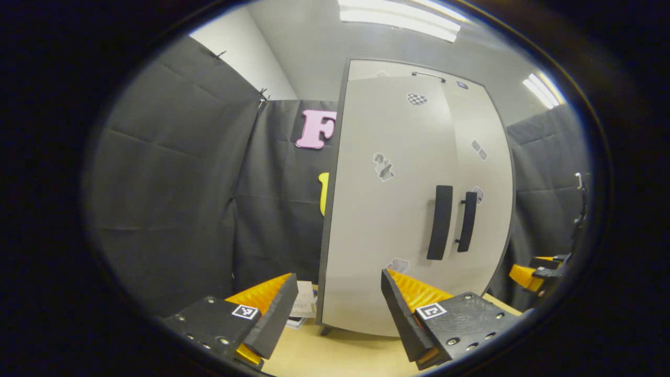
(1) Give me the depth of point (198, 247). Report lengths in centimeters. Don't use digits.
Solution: sixty-one centimetres
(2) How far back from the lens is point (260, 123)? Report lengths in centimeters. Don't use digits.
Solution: one hundred eight centimetres
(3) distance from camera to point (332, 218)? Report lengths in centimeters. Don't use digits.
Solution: thirty-six centimetres
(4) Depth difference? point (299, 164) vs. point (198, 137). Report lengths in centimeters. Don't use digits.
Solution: forty-four centimetres
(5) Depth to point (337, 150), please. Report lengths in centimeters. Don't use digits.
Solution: thirty-eight centimetres
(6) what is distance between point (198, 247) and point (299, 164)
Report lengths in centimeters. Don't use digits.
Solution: eighty-four centimetres
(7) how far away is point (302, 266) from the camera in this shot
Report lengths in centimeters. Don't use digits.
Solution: ninety-two centimetres
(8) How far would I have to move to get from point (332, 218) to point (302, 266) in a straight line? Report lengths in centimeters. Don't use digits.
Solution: seventy-five centimetres
